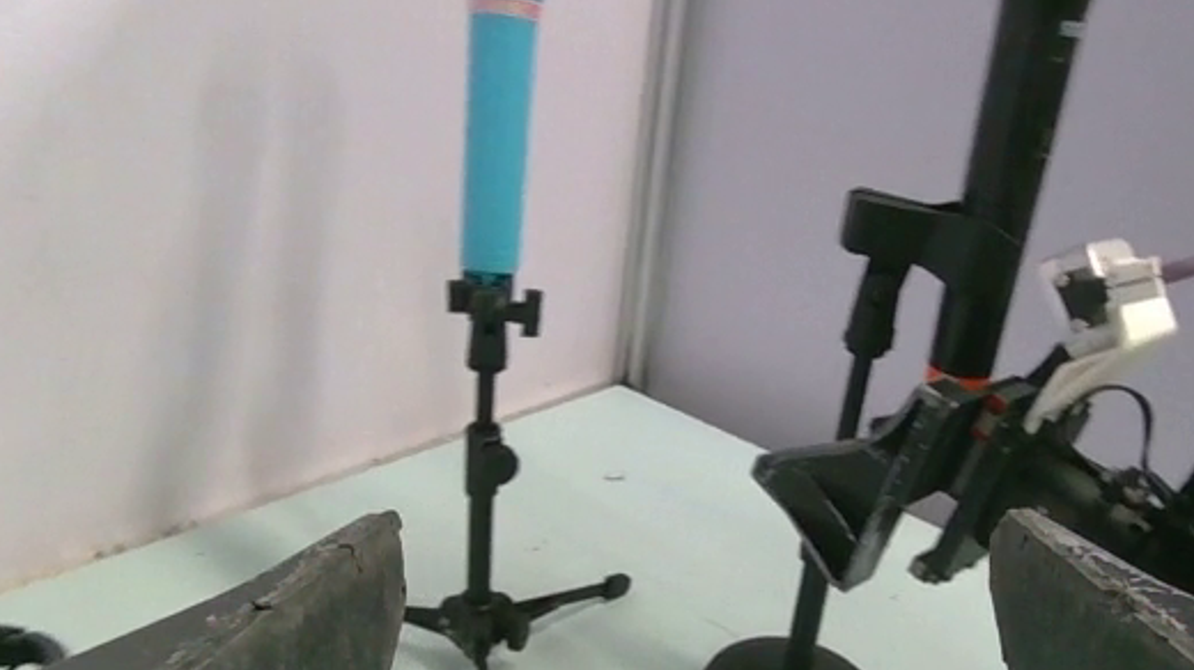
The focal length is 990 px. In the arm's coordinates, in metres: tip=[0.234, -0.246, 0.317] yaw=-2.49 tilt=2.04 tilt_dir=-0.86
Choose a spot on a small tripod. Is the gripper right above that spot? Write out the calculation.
Small tripod: pixel (476, 618)
Spot straight below the gripper: below the image
Error right in the image ~ -0.097 m
Error up in the image ~ 0.341 m
Image right, in the arm's axes = (cos(yaw), sin(yaw)) = (cos(-2.49), sin(-2.49)) = (-0.795, -0.606)
Image up, in the arm's axes = (-sin(yaw), cos(yaw)) = (0.606, -0.795)
Move = error right * image right + error up * image up = -0.097 * (-0.795, -0.606) + 0.341 * (0.606, -0.795) = (0.284, -0.212) m
Target = tip + move = (0.234, -0.246) + (0.284, -0.212) = (0.518, -0.458) m
Length of the move = sqrt(0.284**2 + (-0.212)**2) = 0.354 m
Lined up (within 0.02 m)? 0.354 >= 0.02, so no
